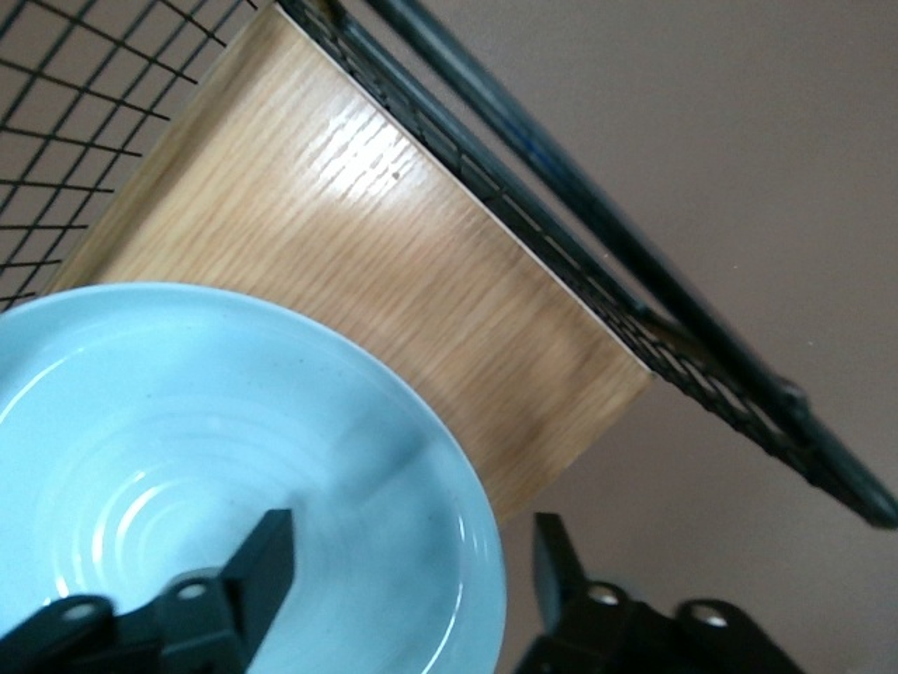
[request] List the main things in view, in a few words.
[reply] Blue plate, wooden board, black wire mesh, black gripper fingers
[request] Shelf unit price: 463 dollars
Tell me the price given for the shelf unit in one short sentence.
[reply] The shelf unit is priced at 463 dollars.
[request] offset fingertips→the plate at column 169, row 421, gripper frame, all three axes
[reply] left: 7.1 cm, up: 3.7 cm, back: 0.4 cm
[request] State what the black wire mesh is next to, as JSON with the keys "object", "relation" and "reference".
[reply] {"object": "black wire mesh", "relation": "next to", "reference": "wooden board"}
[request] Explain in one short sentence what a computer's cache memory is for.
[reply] Cache memory keeps frequently used data close to the processor so it can be reached faster.
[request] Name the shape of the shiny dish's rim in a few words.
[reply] Round, like a circle
